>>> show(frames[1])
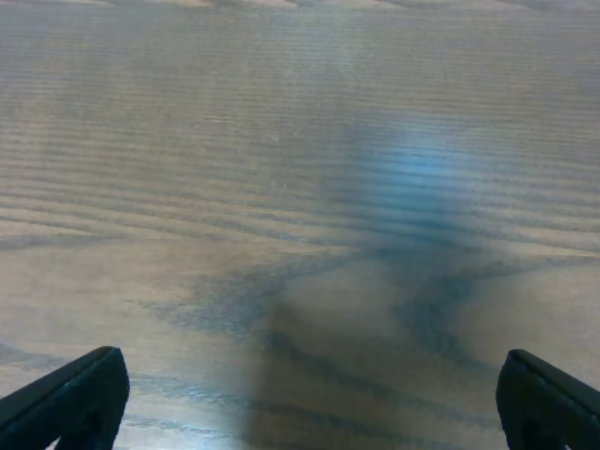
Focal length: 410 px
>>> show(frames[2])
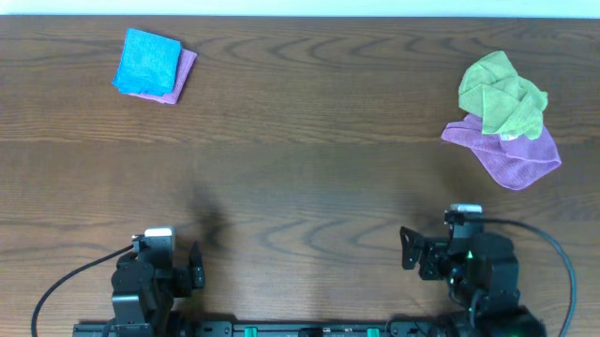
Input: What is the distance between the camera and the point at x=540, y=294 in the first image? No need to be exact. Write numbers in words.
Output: Nineteen centimetres.
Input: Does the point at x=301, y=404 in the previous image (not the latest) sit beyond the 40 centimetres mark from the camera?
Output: No.
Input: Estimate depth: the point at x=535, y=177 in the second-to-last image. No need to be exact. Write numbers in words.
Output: Twenty-two centimetres.
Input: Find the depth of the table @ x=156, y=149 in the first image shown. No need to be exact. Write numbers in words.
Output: Twenty-four centimetres.
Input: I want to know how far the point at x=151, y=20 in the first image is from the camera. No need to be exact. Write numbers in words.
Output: Twenty-nine centimetres.
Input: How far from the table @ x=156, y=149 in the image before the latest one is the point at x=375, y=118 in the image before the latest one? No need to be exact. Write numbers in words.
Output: Thirteen centimetres.
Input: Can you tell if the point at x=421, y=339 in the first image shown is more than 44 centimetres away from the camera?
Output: No.
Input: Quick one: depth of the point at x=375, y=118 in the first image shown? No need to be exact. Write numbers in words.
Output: Twenty-four centimetres.
